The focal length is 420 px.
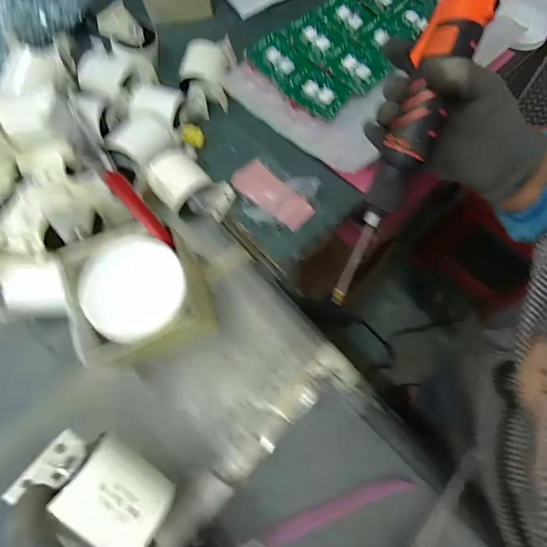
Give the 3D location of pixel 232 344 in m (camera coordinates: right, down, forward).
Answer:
(-0.042, 0.077, 0.510)

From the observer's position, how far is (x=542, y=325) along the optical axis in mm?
281

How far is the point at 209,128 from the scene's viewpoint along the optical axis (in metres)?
0.61

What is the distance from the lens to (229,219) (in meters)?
0.56

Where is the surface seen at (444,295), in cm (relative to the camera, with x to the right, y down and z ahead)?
(52.7, 6.3, 124.0)

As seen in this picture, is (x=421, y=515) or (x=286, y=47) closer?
(x=421, y=515)

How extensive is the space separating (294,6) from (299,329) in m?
0.59

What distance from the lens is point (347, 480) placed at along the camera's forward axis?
0.45 m

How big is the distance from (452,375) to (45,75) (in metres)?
1.06

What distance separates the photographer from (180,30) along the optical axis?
716 millimetres

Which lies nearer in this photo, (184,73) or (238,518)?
(238,518)

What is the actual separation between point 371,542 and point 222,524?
14.5 centimetres

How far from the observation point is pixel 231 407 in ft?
1.57

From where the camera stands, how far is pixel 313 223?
553 millimetres

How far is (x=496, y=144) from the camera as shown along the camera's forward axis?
0.30 meters

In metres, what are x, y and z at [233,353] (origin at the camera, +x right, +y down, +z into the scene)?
(-0.040, 0.086, 0.506)

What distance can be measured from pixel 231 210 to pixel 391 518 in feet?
1.26

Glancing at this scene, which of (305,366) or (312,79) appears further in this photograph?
(312,79)

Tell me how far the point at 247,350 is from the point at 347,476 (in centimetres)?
16.7

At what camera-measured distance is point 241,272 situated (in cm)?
54.1

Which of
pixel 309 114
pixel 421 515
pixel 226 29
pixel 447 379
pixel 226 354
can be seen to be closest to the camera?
pixel 421 515

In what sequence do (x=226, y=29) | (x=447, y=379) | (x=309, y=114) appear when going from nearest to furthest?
1. (x=309, y=114)
2. (x=226, y=29)
3. (x=447, y=379)

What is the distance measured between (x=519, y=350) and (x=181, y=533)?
0.36 metres
